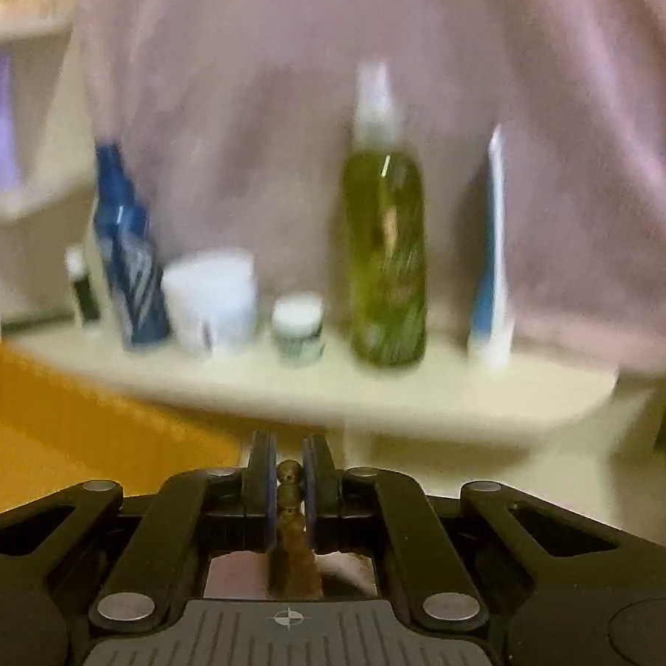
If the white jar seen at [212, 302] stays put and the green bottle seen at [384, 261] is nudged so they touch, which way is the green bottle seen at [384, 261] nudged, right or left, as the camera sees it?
left
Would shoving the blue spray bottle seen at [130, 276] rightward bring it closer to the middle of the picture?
yes
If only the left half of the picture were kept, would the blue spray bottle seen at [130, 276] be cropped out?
no
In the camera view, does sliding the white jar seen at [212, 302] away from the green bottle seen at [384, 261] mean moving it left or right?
left
